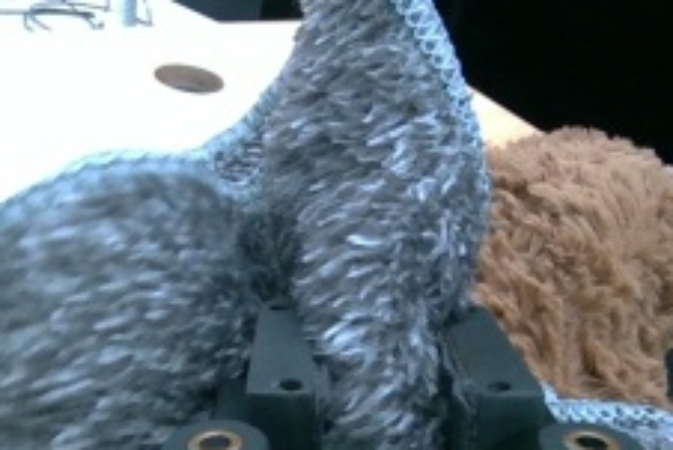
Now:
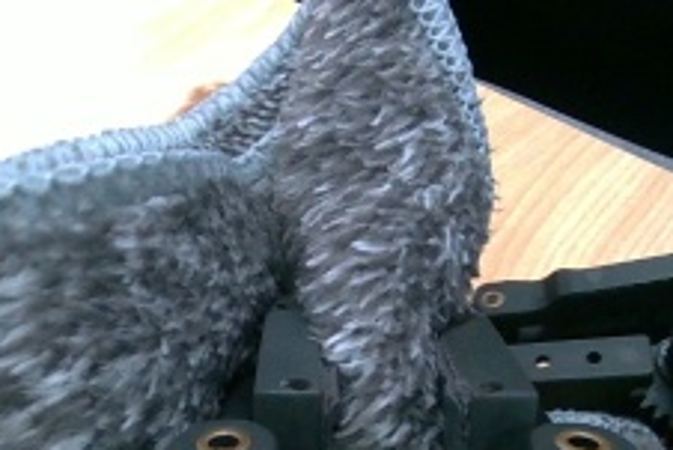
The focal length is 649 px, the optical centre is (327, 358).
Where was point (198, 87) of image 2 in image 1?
hidden
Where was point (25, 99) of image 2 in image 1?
hidden
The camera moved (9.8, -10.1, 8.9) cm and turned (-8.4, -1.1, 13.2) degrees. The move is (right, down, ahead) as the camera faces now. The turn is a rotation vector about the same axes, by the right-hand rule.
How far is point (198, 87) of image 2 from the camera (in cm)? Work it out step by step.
Match in image 1: hidden, so can't triangulate
Estimated depth ≈ 36.0 cm
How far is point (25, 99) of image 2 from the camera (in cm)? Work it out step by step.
Match in image 1: hidden, so can't triangulate
Estimated depth ≈ 34.2 cm
